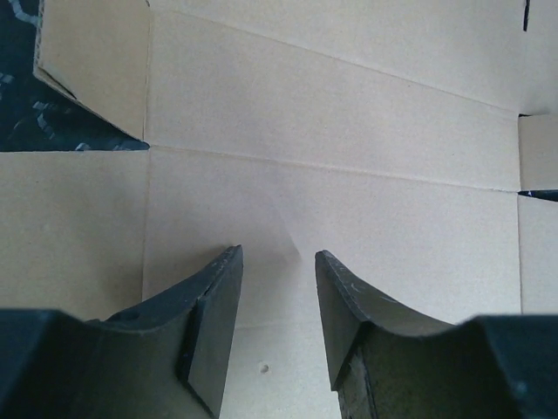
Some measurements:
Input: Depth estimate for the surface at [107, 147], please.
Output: Around 13.2cm.
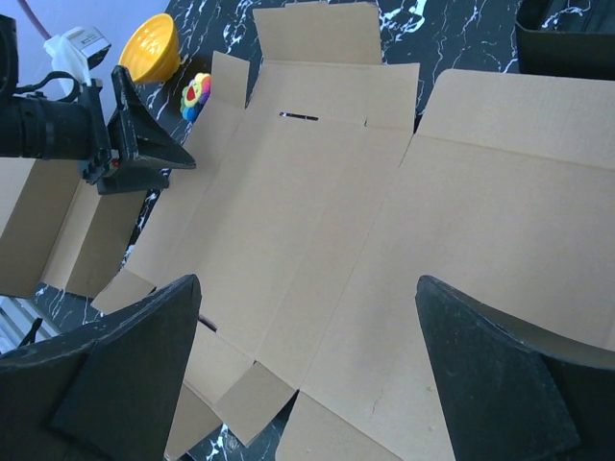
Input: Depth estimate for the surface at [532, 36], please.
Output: Around 25.5cm.
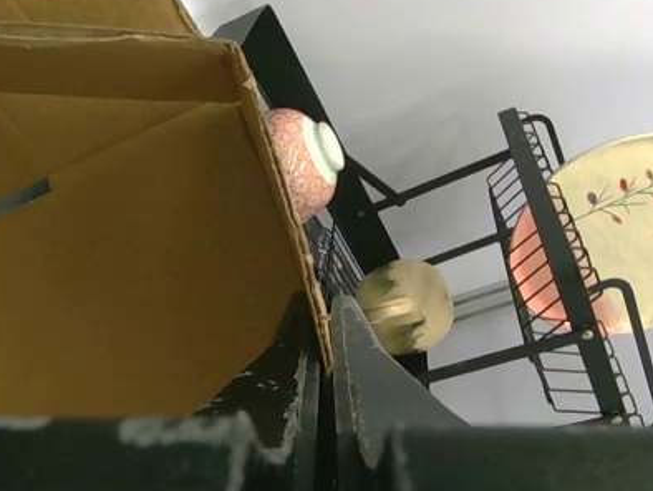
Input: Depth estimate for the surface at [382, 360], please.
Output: Around 10.1cm.
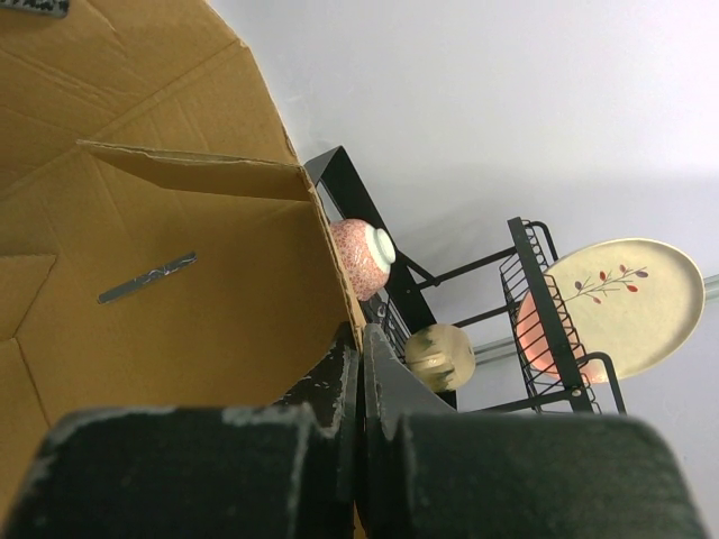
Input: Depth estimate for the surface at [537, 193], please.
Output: Around 64.1cm.
